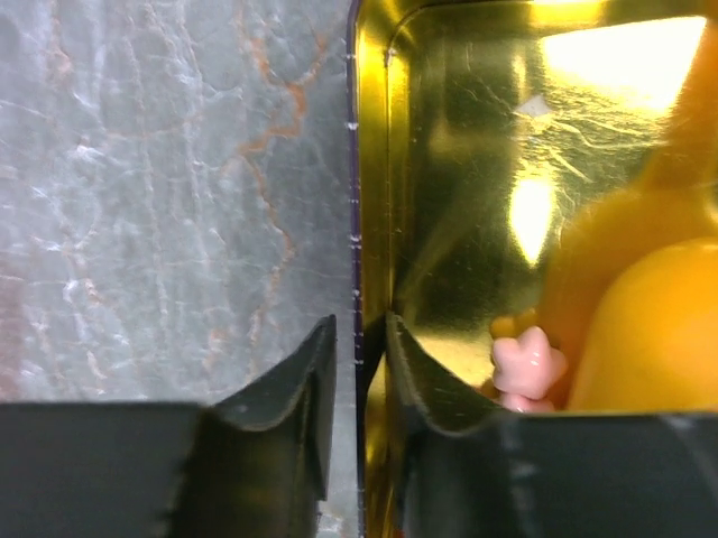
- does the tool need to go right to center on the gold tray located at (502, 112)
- yep
